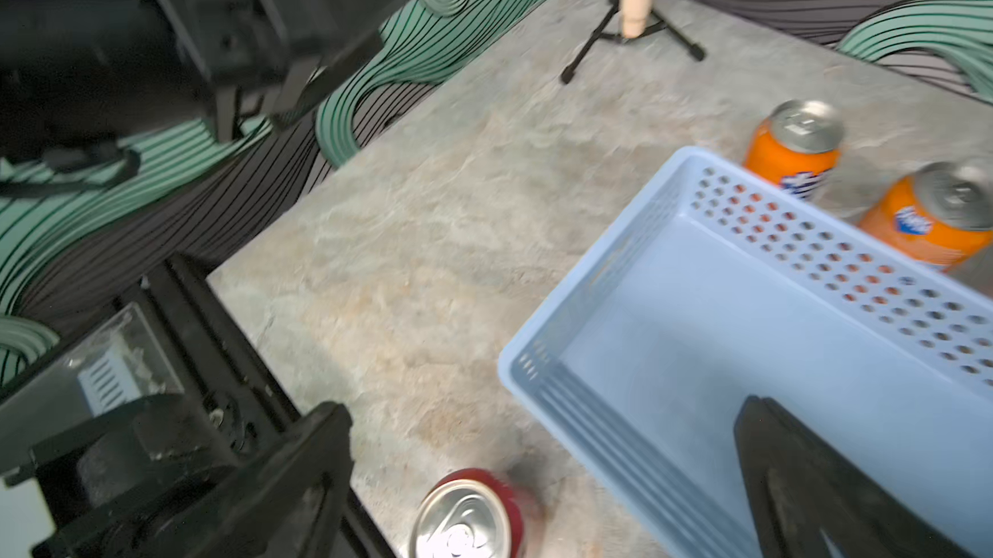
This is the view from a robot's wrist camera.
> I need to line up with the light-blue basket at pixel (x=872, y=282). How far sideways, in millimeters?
right: 261
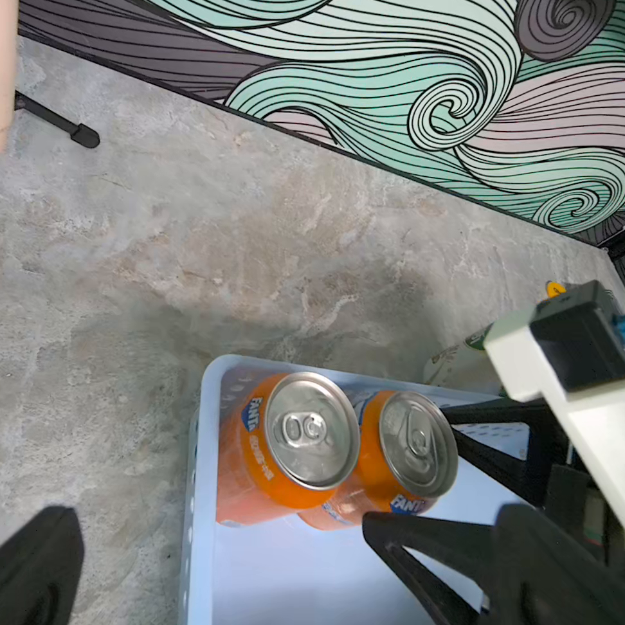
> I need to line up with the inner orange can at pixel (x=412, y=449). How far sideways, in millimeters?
right: 69
